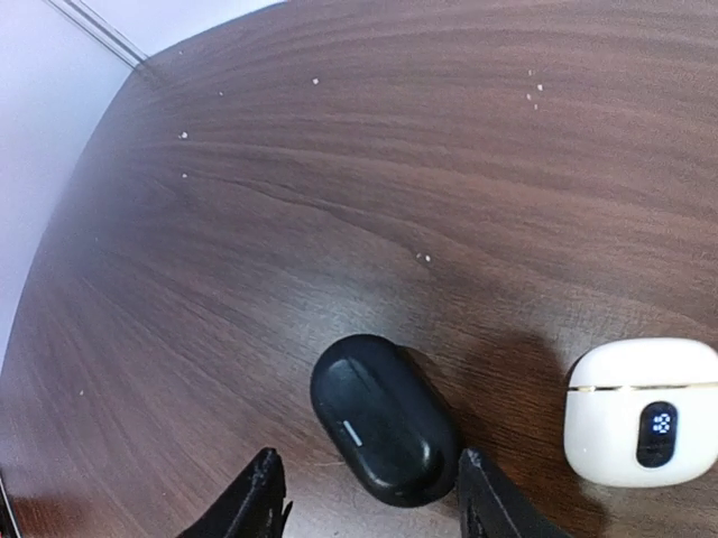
Okay, how far behind the closed white charging case at [642, 410] does the closed black charging case at [384, 418] sit, in mm?
Answer: 34 mm
Okay, how far behind pixel [257, 392] does pixel [232, 109] sit, in mm?
Answer: 102 mm
Okay, how far behind pixel [480, 80] does pixel [154, 296] sit, in mm?
Answer: 58 mm
Okay, how far behind pixel [511, 417] does pixel [274, 96] sit, in mm?
Answer: 130 mm
Estimate the camera's range to pixel [421, 265]. (in mm)
Answer: 152 mm
